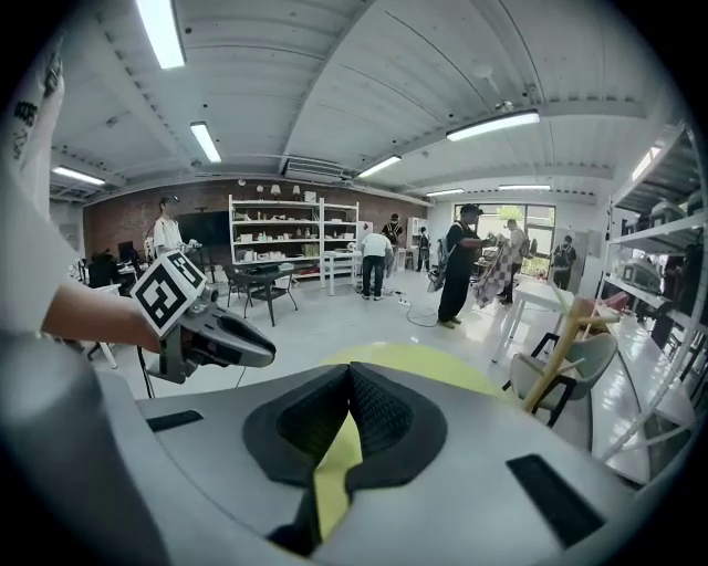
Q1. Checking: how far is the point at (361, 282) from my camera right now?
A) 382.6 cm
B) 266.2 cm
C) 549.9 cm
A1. A

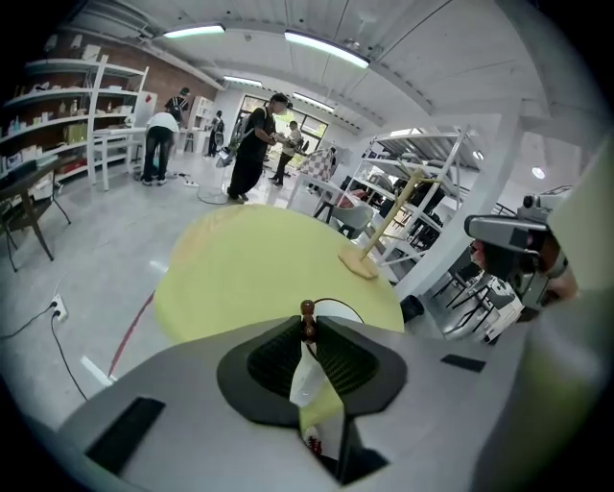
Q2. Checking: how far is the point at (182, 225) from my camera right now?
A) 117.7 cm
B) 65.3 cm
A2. A

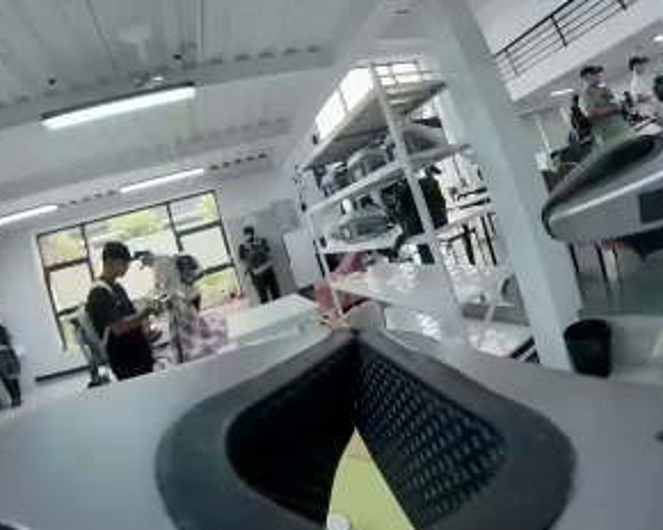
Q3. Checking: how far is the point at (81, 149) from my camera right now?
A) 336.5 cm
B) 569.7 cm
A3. A

